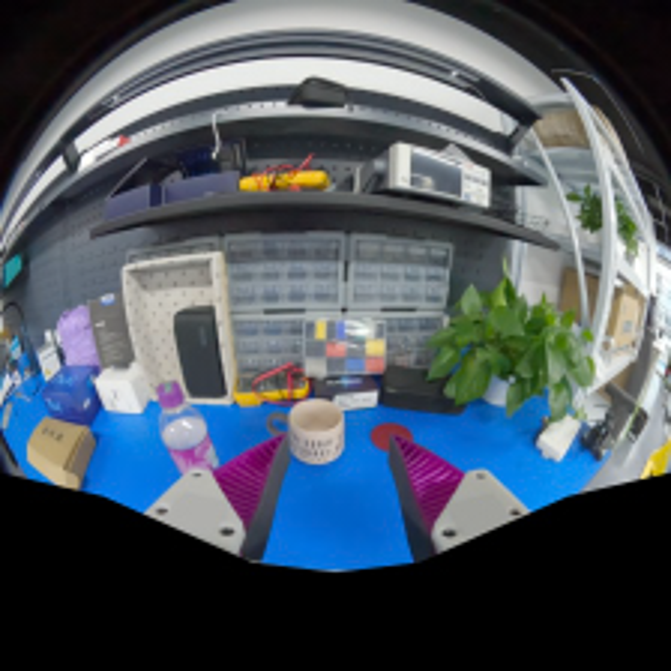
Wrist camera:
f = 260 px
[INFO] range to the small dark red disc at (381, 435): 19.8 inches
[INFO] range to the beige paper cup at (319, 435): 15.6 inches
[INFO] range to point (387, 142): 21.6 inches
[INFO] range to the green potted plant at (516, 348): 18.2 inches
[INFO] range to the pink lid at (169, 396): 8.7 inches
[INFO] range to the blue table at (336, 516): 13.0 inches
